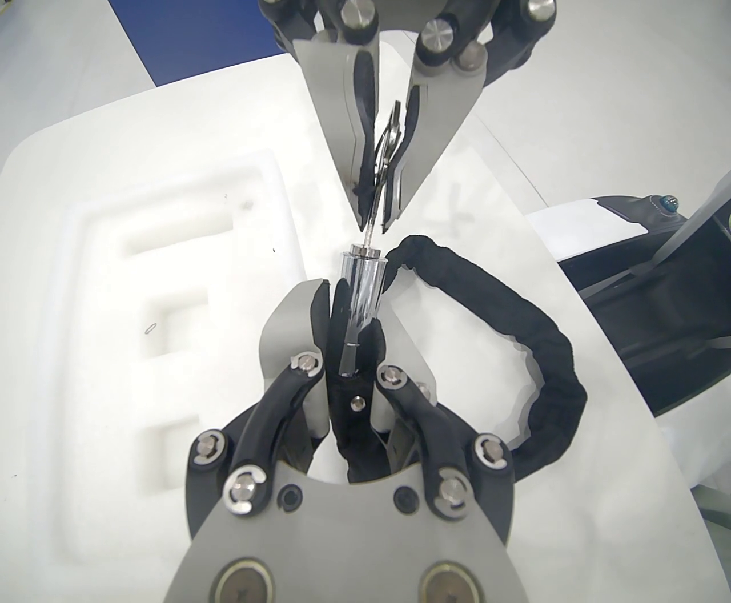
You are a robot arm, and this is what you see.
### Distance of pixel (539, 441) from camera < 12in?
Yes

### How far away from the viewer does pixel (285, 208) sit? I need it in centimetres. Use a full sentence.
From the lens, pixel (285, 208) is about 24.2cm away.

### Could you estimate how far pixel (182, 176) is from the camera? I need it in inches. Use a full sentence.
Relative to the camera, pixel (182, 176) sits at a depth of 9.9in.

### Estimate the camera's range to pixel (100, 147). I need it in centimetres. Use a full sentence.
From the viewpoint of this photo, pixel (100, 147) is 32.8cm away.

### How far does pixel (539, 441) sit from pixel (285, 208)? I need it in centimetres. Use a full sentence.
The actual distance between pixel (285, 208) and pixel (539, 441) is close to 25.7cm.

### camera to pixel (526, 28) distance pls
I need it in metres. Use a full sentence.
Pixel (526, 28) sits 0.068m from the camera.

